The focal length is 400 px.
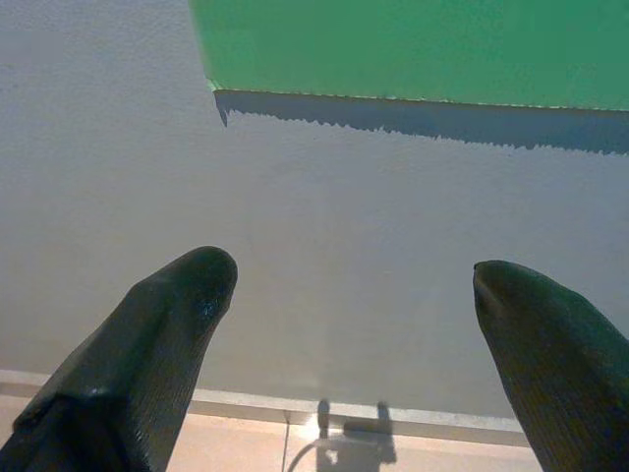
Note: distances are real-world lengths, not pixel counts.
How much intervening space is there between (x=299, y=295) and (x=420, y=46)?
23.6 cm

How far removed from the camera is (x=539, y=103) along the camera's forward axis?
7.42 inches

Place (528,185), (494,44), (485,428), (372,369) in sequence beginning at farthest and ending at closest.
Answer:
(485,428), (372,369), (528,185), (494,44)

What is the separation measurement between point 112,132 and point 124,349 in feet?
0.680

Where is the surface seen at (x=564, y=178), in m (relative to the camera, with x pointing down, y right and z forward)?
(-0.033, 0.142, 0.227)

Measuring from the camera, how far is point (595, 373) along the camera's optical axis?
0.205 ft

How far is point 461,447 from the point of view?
2.351ft

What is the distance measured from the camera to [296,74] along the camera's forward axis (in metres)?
0.190

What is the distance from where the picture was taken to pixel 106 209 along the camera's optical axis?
288 millimetres

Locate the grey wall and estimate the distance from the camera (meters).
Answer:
(344, 226), 0.280 meters

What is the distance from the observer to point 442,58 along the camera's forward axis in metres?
0.177

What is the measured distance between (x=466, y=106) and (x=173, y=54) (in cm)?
14.5

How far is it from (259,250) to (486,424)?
21.03 inches

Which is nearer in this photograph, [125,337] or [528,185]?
[125,337]

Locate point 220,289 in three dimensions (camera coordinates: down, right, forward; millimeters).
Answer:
(12, -22, 94)

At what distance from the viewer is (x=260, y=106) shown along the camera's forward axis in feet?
0.684

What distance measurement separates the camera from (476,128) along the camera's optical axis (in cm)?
20.5

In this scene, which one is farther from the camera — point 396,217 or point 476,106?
point 396,217
